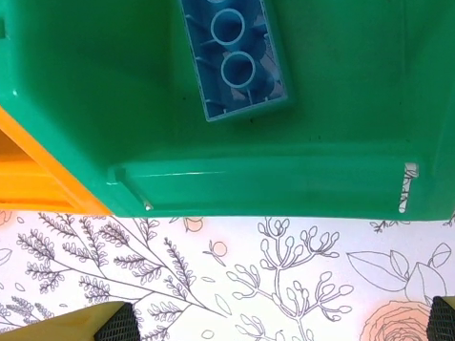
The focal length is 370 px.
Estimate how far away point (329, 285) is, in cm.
15.7
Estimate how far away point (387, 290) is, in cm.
15.1
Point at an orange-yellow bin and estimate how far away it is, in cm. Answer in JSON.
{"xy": [15, 175], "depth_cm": 14.2}
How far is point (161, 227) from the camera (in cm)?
17.6
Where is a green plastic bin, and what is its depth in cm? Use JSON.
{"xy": [400, 35], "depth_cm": 14.2}
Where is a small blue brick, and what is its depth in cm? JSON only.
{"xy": [230, 31], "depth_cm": 13.9}
